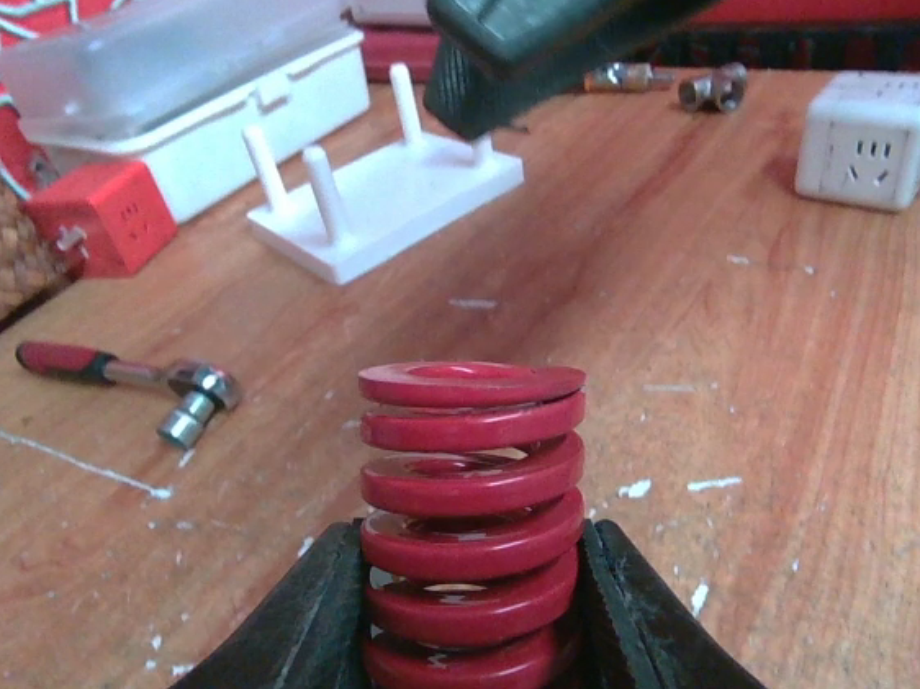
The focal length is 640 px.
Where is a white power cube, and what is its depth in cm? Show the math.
Position in the image: (876, 139)
Edge pixels: (860, 205), (883, 74)
Size in the image = √((883 − 860)² + (205 − 74)²) = 133 px
Real size ≈ 7.0 cm
Depth = focal length × real size ÷ size in the image = 640 × 7.0 ÷ 133 = 33.7 cm
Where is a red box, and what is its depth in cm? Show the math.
Position in the image: (99, 221)
Edge pixels: (56, 246), (161, 193)
Size in the image = √((161 − 56)² + (246 − 193)²) = 118 px
Real size ≈ 7.7 cm
Depth = focal length × real size ÷ size in the image = 640 × 7.7 ÷ 118 = 41.8 cm
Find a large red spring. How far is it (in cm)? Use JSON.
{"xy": [472, 483], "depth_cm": 6.8}
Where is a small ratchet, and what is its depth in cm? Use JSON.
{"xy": [115, 377], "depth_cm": 32.3}
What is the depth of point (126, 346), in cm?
36.5
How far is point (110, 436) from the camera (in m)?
0.305
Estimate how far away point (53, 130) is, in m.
0.463
